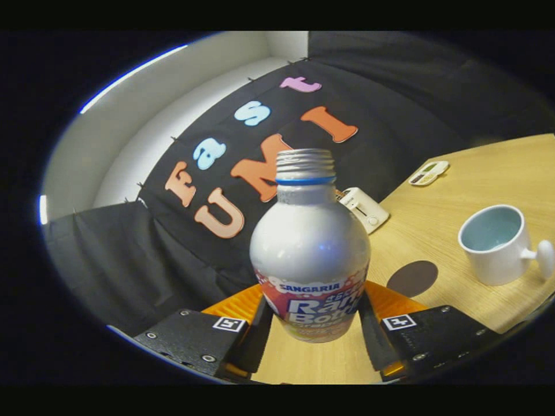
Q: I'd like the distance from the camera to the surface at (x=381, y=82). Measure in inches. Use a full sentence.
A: In this image, the depth of the surface at (x=381, y=82) is roughly 21 in.
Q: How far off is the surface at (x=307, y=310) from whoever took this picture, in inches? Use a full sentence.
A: The camera sees the surface at (x=307, y=310) at a depth of 3 in.
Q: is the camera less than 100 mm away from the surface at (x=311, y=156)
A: yes
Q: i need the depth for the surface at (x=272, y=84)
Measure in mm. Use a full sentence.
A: The surface at (x=272, y=84) has a depth from the camera of 719 mm.
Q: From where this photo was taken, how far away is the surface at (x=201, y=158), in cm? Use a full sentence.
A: From the lens, the surface at (x=201, y=158) is about 88 cm away.
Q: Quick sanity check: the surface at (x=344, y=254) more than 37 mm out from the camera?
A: yes
